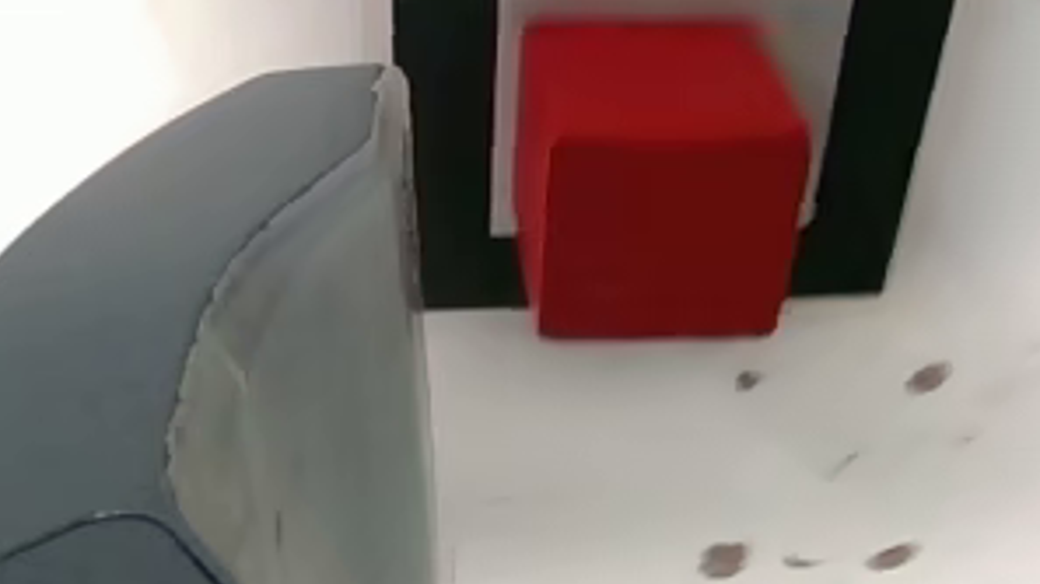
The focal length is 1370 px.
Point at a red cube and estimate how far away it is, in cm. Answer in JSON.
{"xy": [660, 131], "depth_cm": 20.3}
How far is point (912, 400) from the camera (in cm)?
28.9
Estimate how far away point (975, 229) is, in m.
0.263
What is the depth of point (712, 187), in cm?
20.7
